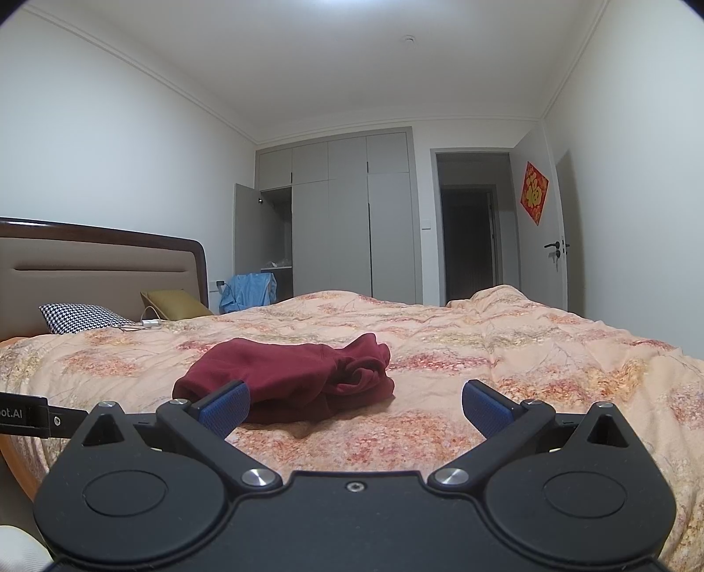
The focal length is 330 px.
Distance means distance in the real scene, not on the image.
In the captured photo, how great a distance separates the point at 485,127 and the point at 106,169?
11.112 feet

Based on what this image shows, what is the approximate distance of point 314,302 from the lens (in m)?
1.836

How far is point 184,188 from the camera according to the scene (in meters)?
2.385

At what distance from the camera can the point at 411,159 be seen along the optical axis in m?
3.083

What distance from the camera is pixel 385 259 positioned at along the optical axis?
125.40 inches

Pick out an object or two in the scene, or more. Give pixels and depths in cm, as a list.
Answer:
- bedspread [528, 352]: 55.6 cm

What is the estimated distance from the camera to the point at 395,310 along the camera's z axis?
1.576 meters

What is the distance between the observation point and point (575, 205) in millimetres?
2326

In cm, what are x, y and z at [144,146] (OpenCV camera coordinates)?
(-158.4, -117.5, 188.1)

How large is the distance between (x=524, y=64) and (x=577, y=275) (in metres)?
1.942

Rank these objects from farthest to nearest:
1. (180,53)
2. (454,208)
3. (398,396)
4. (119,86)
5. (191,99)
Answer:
(454,208) → (191,99) → (180,53) → (119,86) → (398,396)

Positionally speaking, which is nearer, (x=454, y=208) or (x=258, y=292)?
(x=258, y=292)

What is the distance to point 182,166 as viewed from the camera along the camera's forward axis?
2.333 metres

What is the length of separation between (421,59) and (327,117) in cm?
134.8

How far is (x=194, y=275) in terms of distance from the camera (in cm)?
226.0

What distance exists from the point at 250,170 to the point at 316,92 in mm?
1154

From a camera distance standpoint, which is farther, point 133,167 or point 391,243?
point 391,243

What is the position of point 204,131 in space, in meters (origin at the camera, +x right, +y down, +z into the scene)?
(-1.423, -1.616, 2.554)
